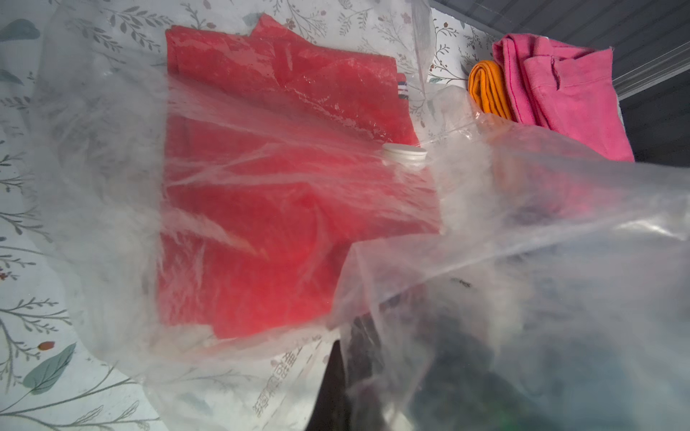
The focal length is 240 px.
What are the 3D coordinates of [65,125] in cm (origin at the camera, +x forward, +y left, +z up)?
(19.6, 22.8, 6.9)

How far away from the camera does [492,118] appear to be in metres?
0.341

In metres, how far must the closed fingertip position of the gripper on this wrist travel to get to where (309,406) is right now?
0.176

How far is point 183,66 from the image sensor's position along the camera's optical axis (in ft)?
0.773

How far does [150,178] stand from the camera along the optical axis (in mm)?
211

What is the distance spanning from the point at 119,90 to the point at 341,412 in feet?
0.962

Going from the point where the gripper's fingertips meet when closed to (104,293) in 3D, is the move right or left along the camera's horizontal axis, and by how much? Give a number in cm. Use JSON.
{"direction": "left", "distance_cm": 18.7}

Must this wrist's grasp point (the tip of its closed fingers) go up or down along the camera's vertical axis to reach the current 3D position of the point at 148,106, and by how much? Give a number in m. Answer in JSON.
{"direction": "up", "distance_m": 0.144}

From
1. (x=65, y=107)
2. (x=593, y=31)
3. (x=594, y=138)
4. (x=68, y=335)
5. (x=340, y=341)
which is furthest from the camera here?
(x=593, y=31)

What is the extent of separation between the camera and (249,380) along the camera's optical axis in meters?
0.211

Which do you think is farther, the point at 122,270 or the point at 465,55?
the point at 465,55

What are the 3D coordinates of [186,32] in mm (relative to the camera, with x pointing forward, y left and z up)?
(238, 156, 169)

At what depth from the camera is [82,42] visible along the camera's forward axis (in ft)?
0.690

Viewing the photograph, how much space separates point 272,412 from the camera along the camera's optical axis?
213mm

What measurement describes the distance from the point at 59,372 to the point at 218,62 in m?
0.273

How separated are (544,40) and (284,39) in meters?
0.354

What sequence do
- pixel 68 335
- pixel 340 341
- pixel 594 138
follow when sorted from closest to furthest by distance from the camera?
pixel 340 341 < pixel 68 335 < pixel 594 138

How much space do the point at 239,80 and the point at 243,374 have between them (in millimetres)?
267

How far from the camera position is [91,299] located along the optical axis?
18.4cm

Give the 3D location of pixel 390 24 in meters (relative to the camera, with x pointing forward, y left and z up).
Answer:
(0.347, -0.066, 0.257)

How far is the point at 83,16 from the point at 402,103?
317mm

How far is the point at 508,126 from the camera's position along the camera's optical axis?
323 mm

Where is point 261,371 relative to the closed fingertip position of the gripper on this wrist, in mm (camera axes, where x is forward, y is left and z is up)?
(121, 74, -81)

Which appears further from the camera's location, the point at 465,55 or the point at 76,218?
the point at 465,55

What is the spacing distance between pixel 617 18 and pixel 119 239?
0.832 m

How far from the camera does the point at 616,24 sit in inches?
18.38

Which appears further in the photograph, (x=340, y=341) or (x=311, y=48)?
(x=311, y=48)
